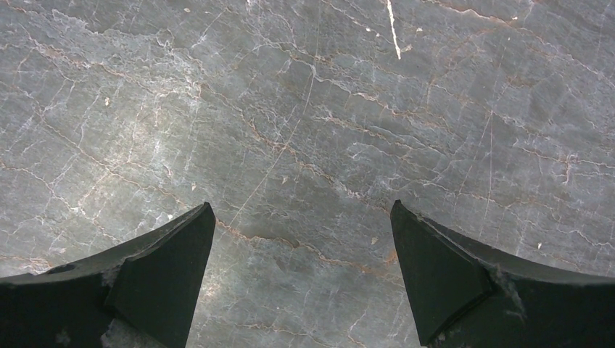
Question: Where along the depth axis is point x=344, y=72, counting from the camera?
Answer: roughly 20.3 cm

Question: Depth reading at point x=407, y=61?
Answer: roughly 20.7 cm

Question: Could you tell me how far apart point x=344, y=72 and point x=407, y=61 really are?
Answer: roughly 4.3 cm

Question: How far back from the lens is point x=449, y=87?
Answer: roughly 21.1 cm

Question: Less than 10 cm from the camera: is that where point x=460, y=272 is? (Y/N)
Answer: Y

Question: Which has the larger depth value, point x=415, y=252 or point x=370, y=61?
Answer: point x=370, y=61

